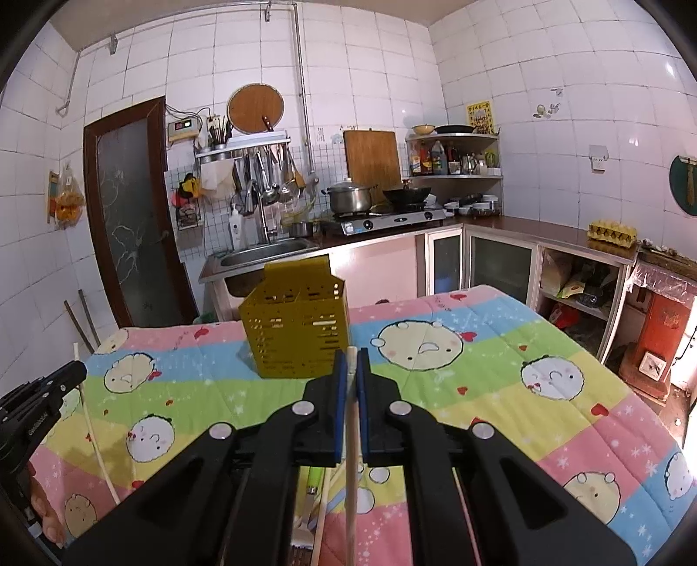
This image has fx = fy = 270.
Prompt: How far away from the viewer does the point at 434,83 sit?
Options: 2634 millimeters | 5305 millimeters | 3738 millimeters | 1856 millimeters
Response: 1856 millimeters

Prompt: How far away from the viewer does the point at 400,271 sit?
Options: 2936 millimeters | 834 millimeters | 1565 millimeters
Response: 1565 millimeters

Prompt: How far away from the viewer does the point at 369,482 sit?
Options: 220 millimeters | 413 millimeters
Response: 220 millimeters

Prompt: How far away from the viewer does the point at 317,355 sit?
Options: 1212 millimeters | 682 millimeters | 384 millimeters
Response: 384 millimeters

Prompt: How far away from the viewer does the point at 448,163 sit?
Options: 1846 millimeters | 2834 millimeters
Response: 1846 millimeters

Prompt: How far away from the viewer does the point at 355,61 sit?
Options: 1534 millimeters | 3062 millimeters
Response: 1534 millimeters

